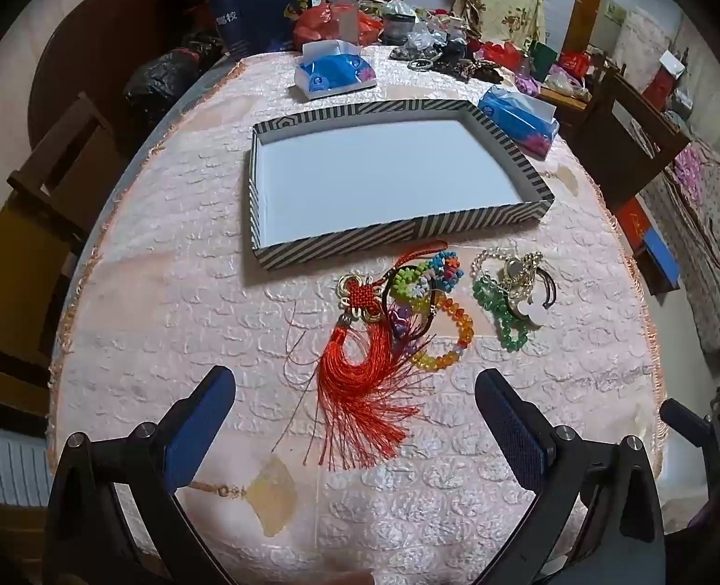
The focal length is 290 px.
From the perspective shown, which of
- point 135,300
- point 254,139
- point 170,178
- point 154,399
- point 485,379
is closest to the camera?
point 485,379

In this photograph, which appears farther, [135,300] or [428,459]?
[135,300]

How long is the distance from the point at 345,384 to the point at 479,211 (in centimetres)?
20.2

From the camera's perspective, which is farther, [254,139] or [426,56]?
[426,56]

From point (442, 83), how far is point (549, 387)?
1.884 ft

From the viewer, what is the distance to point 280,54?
0.56m

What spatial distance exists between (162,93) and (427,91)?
71.7 centimetres

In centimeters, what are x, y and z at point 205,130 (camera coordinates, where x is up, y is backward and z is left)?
(28.7, -39.7, 27.2)

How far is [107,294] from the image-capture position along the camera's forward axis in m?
0.26

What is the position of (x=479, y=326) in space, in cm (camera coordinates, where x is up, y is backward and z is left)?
(-3.0, -24.2, -10.7)

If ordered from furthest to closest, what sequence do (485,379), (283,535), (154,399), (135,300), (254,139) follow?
(254,139) > (135,300) > (154,399) > (283,535) > (485,379)

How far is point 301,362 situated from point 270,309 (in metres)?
0.06

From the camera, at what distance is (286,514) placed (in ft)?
0.57

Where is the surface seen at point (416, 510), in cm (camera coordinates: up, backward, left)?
(-17.0, -17.4, -4.5)

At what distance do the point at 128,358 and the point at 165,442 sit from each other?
0.835ft

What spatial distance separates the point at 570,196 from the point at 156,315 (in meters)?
0.55

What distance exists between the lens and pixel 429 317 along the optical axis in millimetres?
244

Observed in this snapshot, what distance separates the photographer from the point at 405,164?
331 millimetres

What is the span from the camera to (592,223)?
0.30 metres

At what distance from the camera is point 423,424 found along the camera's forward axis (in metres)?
0.21

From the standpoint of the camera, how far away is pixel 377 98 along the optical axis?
418 mm

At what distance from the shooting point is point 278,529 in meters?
0.17

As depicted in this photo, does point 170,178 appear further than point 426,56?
No
